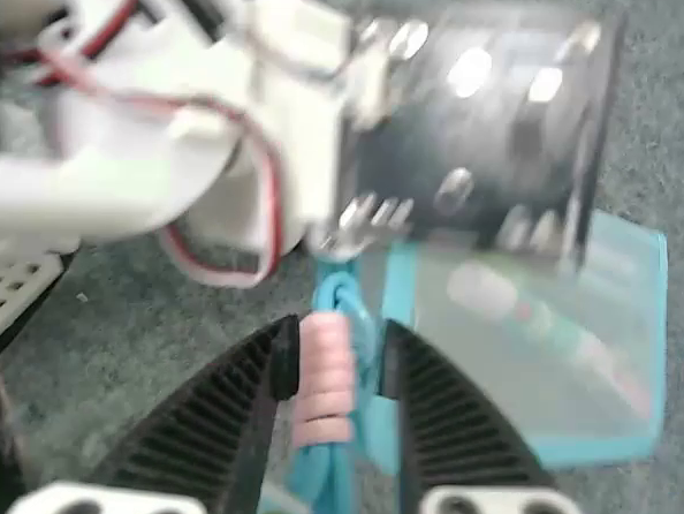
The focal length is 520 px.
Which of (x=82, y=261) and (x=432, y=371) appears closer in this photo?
(x=432, y=371)

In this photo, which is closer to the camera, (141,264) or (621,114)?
(141,264)

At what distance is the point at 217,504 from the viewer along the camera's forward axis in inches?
3.08

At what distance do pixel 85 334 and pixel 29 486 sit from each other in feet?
0.237

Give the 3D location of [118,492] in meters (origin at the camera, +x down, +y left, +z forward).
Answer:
(0.034, 0.032, 0.075)

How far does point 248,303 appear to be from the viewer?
0.263 m

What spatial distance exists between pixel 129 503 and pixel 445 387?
61 millimetres

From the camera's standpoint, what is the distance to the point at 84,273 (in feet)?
0.815

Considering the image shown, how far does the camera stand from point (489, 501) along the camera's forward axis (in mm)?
76

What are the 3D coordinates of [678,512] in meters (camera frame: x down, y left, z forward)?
(0.152, -0.201, 0.307)

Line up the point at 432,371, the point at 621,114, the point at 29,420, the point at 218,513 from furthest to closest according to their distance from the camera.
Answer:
the point at 621,114 → the point at 29,420 → the point at 432,371 → the point at 218,513

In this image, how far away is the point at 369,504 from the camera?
270mm

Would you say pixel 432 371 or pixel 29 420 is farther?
pixel 29 420

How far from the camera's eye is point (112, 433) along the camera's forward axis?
24.8cm

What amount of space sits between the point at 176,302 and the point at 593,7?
0.298 meters

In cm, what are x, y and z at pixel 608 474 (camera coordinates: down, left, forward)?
(12.5, -15.3, 29.8)

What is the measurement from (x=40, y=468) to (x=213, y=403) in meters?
0.193

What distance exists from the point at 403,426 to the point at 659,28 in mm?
348

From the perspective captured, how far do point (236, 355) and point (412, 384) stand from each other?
0.039 meters

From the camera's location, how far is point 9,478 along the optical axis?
234mm

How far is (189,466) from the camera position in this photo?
0.084 meters

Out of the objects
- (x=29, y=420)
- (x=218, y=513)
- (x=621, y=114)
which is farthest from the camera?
(x=621, y=114)

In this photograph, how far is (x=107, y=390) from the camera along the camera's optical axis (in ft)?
0.815
